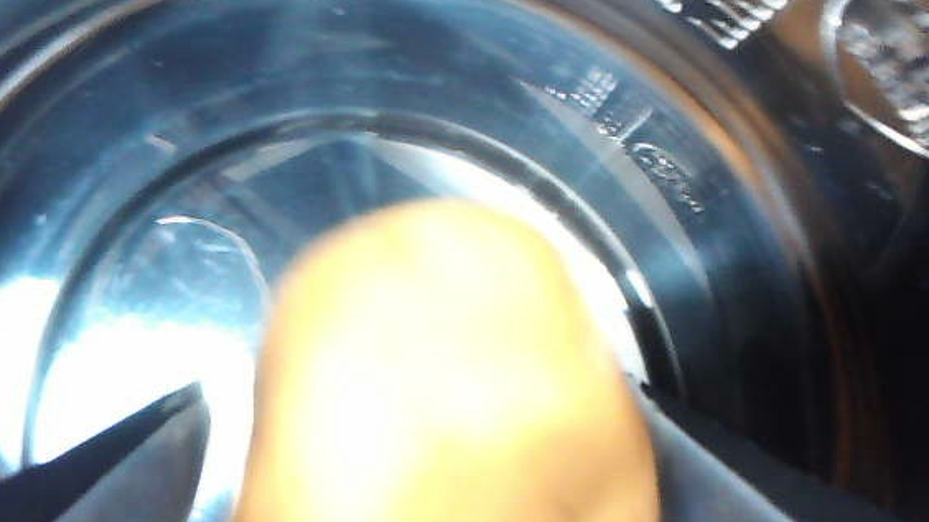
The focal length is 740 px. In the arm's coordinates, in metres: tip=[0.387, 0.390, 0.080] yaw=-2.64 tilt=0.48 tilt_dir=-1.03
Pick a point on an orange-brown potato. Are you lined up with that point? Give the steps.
Orange-brown potato: pixel (443, 415)
Where the gripper would land: (414, 392)
Offset right in the picture ~ 0.005 m
Offset up in the picture ~ 0.002 m
Picture right, in the arm's axes = (cos(yaw), sin(yaw)) = (cos(-2.64), sin(-2.64)) = (-0.877, -0.481)
Picture up, in the arm's axes = (-sin(yaw), cos(yaw)) = (0.481, -0.877)
Move = offset right * picture right + offset up * picture up = 0.005 * (-0.877, -0.481) + 0.002 * (0.481, -0.877) = (-0.003, -0.004) m
New position = tip + move = (0.387, 0.390) + (-0.003, -0.004) = (0.384, 0.386) m
Length of the move = sqrt((-0.003)**2 + (-0.004)**2) = 0.005 m
Lined up (within 0.02 m)? 0.005 < 0.02, so yes
